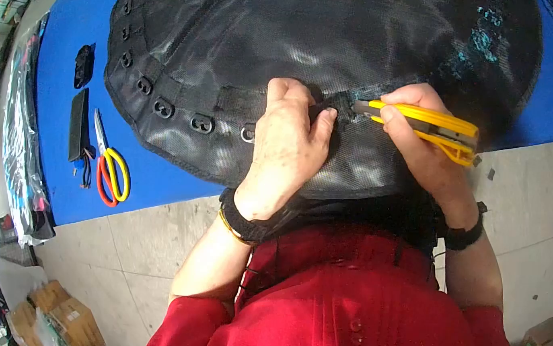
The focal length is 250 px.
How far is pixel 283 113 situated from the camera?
0.245 m

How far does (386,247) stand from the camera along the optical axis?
340 mm

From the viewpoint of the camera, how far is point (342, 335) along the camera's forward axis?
16.1 cm

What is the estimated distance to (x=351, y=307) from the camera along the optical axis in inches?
7.18

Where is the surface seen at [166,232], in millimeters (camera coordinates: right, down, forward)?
(-637, 330, 1299)

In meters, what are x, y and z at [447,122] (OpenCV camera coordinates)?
(0.150, -0.048, 0.178)

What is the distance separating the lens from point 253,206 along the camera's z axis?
9.95 inches

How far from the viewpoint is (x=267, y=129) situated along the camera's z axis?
25.5 cm

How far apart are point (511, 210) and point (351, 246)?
1069 millimetres

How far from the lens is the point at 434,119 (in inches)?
7.52

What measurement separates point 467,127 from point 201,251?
1.034 feet

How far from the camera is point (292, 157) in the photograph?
0.243 meters

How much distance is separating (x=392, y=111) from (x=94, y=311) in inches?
112.27

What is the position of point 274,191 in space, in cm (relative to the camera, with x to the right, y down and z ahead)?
(-0.2, 1.9, 24.8)

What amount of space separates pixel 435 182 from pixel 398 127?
0.070 meters

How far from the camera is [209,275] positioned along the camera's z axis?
28.1 cm
